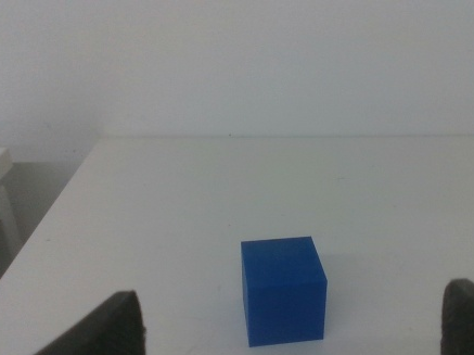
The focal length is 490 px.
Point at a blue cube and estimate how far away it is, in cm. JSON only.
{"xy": [281, 290], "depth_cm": 30.6}
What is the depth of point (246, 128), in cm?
63.5
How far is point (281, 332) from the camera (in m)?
0.326
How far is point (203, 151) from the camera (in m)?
0.613
